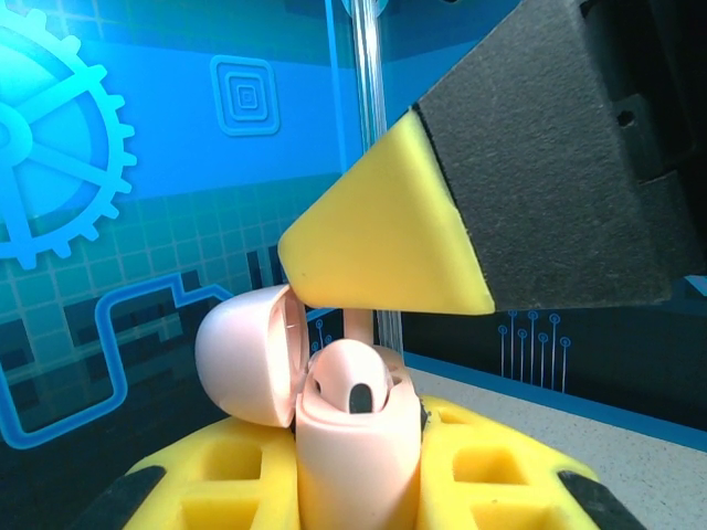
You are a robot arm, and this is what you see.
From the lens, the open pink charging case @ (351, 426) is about six centimetres away.
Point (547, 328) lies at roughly seventy-four centimetres from the camera.
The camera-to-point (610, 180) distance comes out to seven centimetres.
